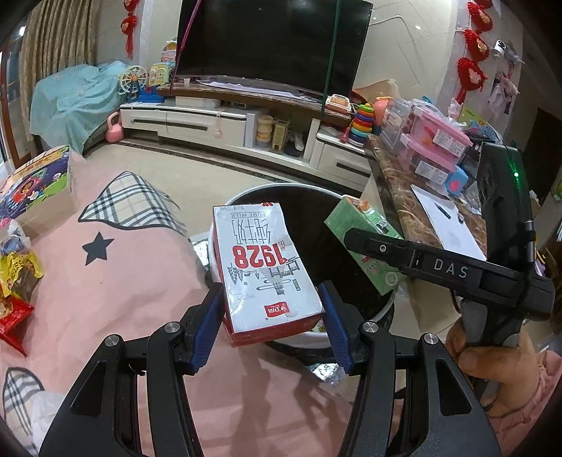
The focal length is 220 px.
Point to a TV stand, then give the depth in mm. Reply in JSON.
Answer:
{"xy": [218, 119], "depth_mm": 1161}

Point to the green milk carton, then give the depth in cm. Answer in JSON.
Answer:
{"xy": [365, 225], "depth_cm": 16.3}

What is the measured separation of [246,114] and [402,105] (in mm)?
867

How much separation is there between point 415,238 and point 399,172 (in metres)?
0.301

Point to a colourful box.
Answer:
(39, 179)

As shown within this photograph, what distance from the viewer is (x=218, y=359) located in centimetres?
14.6

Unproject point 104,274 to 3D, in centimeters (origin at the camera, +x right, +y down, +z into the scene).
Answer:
(-17.5, 4.5, 17.5)

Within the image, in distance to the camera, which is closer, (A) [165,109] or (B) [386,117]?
(B) [386,117]

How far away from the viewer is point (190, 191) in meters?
1.090

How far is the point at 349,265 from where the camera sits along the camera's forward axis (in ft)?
0.898

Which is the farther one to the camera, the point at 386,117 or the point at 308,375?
the point at 386,117

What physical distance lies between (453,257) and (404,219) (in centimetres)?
35.1

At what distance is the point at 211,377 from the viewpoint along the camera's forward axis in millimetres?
135

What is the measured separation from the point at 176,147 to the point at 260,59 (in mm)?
844

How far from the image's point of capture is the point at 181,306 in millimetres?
170

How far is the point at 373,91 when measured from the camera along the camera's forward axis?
96.8 cm

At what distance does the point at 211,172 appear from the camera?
1.235 meters

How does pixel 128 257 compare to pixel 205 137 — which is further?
pixel 205 137

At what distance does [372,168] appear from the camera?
2.159ft

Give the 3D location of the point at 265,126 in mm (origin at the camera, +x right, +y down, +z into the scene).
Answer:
(-31, -620, 1178)
